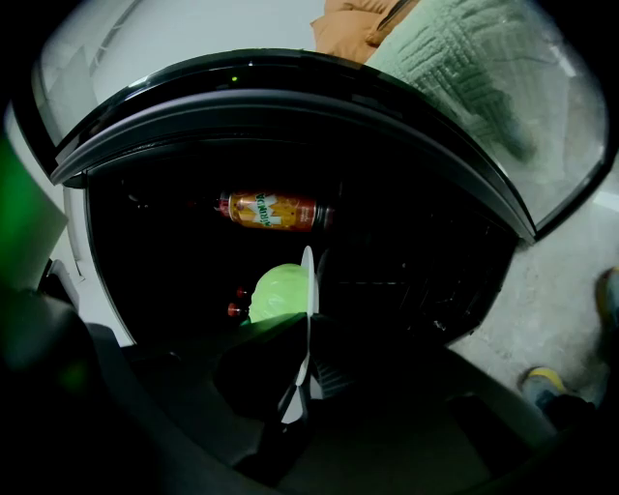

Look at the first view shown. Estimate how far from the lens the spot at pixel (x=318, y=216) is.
15.9 cm.

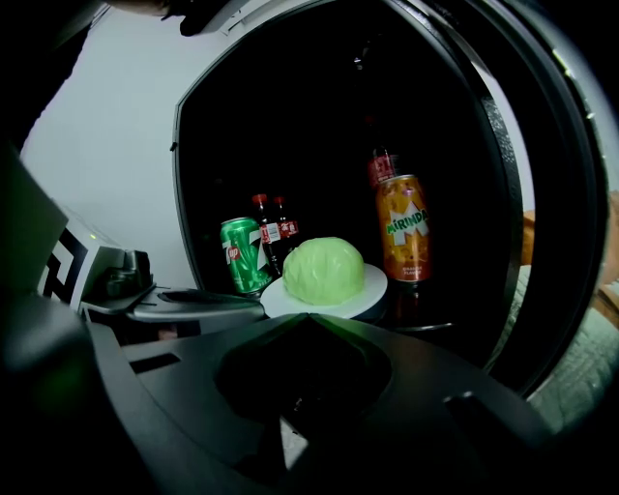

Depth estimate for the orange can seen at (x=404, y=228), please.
13.5 cm.

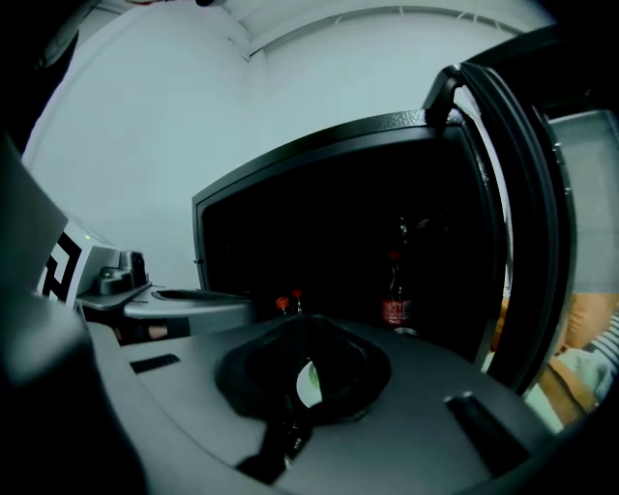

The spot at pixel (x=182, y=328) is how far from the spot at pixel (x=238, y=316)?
4.5 cm.

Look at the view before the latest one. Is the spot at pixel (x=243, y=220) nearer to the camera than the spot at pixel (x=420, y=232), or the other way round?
The spot at pixel (x=420, y=232).

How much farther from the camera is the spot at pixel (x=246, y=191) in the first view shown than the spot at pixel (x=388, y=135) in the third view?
5.0 cm.

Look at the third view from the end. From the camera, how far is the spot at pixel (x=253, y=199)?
14.8 cm.

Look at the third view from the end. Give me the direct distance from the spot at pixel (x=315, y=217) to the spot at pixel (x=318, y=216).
0.3 cm.

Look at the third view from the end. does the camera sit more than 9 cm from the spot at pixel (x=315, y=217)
Yes.

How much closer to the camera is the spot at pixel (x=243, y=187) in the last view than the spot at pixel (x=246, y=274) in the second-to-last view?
4.7 cm.

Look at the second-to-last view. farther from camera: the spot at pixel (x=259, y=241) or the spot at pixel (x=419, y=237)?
The spot at pixel (x=259, y=241).

